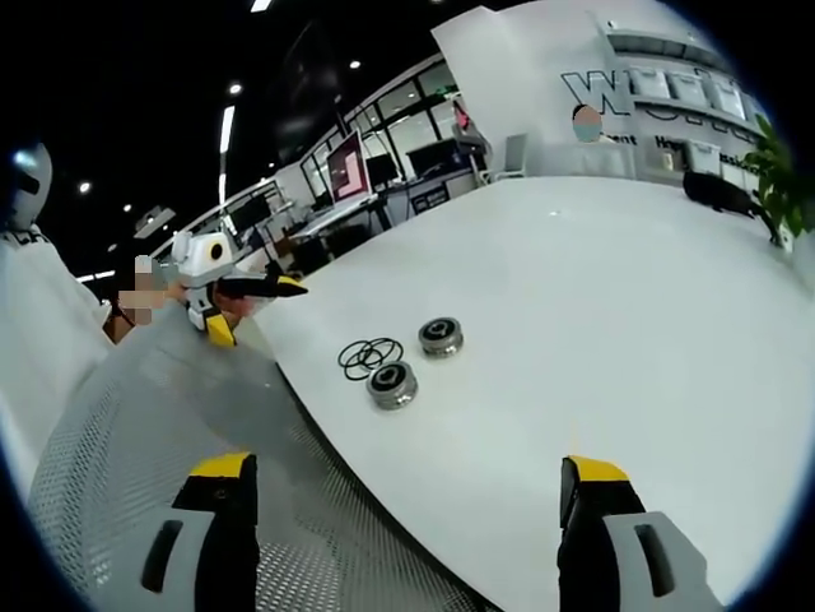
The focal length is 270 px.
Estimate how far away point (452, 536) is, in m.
0.120
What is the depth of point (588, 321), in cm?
21.6
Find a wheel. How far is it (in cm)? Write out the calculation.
Position in the image: (391, 385)
Opposite edges: (371, 397), (415, 375)
Span in pixels = sqrt((415 - 371)**2 + (397 - 375)**2) = 49 px
Physical span ~ 3.9 cm
Distance from the camera = focal length * physical span / span in pixels = 270 * 3.9 / 49 = 21.5 cm
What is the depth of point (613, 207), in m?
0.444
